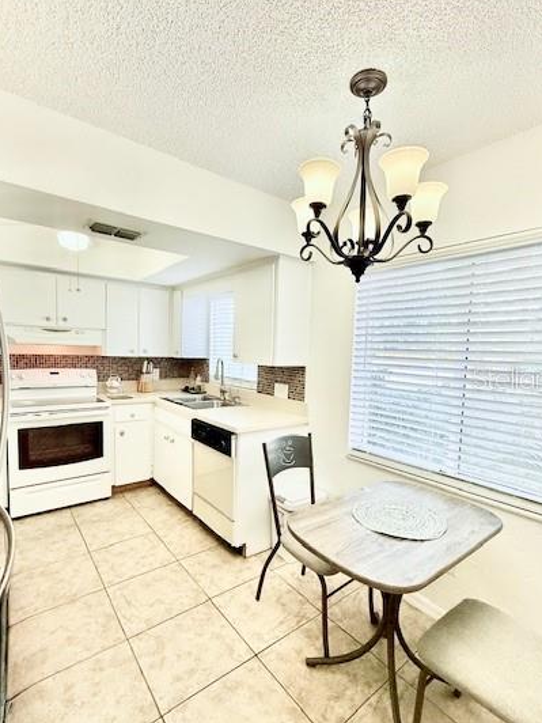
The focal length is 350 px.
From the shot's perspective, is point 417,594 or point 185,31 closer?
point 185,31

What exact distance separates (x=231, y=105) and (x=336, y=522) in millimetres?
1914

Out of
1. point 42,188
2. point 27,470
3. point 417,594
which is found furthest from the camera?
point 27,470

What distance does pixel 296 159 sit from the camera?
2.04 meters

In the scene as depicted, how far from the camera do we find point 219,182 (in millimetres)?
2246

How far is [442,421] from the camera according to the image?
196 cm

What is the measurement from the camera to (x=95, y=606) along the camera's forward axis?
1896 millimetres

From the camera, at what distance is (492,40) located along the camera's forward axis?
4.12 ft

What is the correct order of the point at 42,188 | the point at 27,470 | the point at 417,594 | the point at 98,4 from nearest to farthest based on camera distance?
1. the point at 98,4
2. the point at 42,188
3. the point at 417,594
4. the point at 27,470

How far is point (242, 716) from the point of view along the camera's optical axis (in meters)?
1.31

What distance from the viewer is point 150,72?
4.77ft

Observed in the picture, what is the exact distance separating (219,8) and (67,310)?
113 inches

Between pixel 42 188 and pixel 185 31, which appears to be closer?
pixel 185 31

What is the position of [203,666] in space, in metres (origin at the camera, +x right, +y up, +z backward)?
(-0.32, -1.42, -1.54)

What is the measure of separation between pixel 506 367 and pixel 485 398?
19 cm

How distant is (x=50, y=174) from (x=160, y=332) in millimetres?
2389

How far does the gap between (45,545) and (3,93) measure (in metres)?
2.71

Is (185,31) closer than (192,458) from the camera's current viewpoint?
Yes

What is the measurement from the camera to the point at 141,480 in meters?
3.47

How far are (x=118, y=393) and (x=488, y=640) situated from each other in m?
3.66

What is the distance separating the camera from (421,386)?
6.80ft

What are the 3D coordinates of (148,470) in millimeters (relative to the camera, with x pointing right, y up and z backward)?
(-1255, -1137, -3504)

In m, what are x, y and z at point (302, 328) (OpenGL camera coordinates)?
(0.25, 0.25, -2.77)
